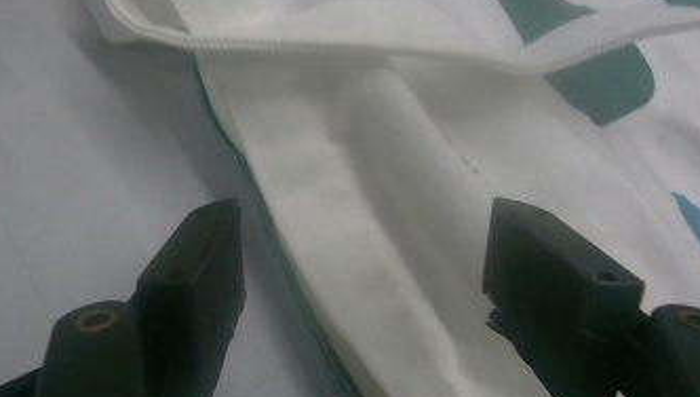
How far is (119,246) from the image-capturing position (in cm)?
15.3

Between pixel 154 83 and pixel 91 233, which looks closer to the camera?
pixel 91 233

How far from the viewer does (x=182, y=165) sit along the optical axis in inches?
6.78

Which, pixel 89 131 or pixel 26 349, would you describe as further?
pixel 89 131

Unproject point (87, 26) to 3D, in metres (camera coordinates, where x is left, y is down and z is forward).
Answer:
(0.117, -0.077, 0.198)

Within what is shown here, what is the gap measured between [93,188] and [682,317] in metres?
0.171

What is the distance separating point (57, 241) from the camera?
0.150m

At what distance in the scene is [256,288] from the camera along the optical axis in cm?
15.4

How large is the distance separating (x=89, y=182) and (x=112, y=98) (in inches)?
1.60

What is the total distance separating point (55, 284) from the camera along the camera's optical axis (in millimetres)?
143

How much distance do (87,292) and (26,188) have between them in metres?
0.047

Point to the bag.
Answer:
[374,260]

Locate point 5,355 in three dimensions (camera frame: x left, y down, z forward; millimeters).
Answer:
(104, 47, 130)

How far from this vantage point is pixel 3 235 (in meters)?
0.147

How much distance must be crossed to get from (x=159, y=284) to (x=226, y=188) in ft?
0.350

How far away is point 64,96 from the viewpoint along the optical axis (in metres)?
0.179

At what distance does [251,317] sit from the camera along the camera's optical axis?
0.150 m

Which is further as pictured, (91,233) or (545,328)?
(91,233)
